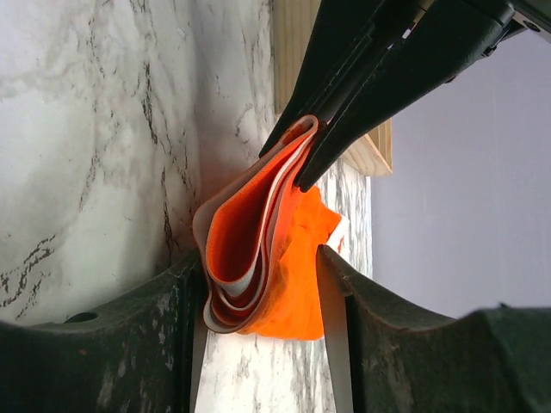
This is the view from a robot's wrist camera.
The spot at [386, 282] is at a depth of 0.717m.
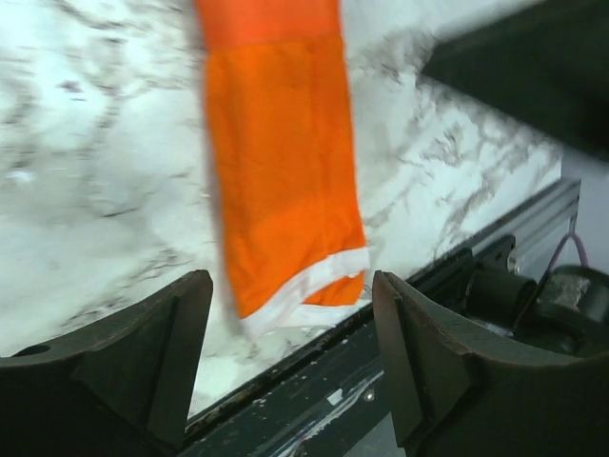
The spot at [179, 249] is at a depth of 0.222m.
